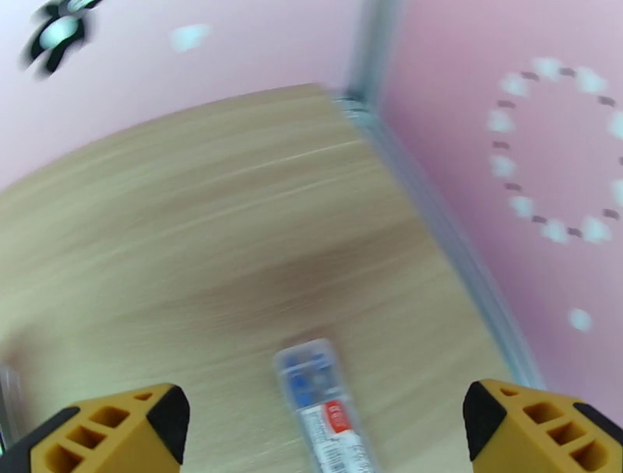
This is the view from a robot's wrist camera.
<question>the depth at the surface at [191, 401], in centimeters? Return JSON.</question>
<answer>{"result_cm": 21}</answer>
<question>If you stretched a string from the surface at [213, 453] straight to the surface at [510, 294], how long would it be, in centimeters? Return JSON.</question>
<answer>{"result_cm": 34}</answer>
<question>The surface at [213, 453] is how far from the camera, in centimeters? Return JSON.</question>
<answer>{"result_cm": 19}</answer>
